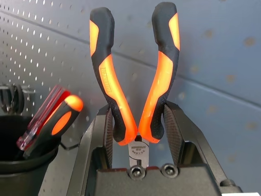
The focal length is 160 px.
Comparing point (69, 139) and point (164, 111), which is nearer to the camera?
point (164, 111)

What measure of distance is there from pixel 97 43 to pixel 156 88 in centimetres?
4.6

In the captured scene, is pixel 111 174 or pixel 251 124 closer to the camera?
pixel 111 174

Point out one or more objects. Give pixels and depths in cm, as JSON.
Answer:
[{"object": "orange-and-black-handled pliers", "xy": [159, 79], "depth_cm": 10.3}]

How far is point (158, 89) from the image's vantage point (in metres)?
0.103

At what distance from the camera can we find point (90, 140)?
0.265ft

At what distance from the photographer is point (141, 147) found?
0.405 ft

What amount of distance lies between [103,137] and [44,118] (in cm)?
15.3

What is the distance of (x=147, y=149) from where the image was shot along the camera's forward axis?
0.124 meters

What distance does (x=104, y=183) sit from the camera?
5.7 cm

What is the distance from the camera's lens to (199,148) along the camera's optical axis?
7.3 centimetres

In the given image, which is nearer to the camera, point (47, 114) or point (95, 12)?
point (95, 12)

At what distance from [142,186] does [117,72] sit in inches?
6.48

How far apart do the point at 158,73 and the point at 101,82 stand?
0.037m

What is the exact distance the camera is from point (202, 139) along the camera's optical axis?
7.7 centimetres

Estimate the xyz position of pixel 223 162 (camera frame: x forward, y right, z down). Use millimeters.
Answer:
(149, 89, 61)

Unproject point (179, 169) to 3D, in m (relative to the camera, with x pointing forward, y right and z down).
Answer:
(0.060, 0.019, 0.027)

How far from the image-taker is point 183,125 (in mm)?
85
